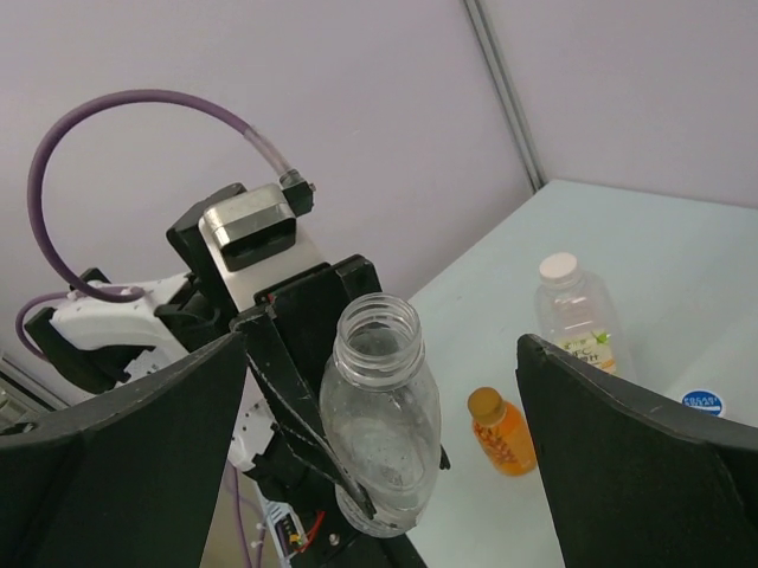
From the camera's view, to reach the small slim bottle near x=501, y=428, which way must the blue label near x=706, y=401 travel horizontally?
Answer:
Left
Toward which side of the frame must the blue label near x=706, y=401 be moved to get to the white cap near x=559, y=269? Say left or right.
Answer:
Left
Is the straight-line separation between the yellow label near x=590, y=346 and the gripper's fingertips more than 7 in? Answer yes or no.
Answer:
Yes
